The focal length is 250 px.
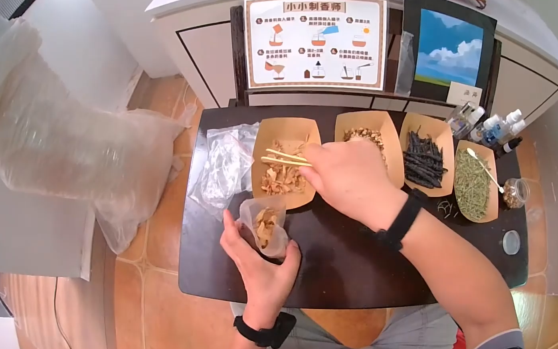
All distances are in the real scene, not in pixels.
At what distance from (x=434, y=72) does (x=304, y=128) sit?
314mm

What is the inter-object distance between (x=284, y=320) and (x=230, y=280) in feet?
0.391

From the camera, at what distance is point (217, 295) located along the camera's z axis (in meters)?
0.391

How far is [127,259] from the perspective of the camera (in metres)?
1.042

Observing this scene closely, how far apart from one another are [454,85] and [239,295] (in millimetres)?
625

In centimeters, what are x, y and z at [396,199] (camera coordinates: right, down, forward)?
(13.2, 2.7, 25.2)

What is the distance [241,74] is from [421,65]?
39.0cm

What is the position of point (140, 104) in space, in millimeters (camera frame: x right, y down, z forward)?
(-855, -444, 1297)

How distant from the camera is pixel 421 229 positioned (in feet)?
0.765

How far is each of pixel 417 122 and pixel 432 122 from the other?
0.036 m

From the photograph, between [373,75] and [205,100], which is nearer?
[373,75]

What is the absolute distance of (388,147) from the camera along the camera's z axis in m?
0.428

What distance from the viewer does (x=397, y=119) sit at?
42.2cm

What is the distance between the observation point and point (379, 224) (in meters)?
0.256

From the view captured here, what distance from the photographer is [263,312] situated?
0.326m

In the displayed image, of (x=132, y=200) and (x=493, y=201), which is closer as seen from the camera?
(x=493, y=201)

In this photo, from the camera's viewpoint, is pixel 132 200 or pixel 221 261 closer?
pixel 221 261

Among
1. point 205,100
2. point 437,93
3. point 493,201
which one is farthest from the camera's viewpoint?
point 205,100

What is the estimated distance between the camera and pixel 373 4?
1.261 feet

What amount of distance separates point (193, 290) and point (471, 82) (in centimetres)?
73.6

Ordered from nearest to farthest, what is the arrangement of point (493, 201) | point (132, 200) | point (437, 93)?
point (493, 201) → point (437, 93) → point (132, 200)

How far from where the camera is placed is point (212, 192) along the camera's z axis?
44.1 cm

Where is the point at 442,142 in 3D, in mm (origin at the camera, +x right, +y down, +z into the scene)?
(329, -73, 417)
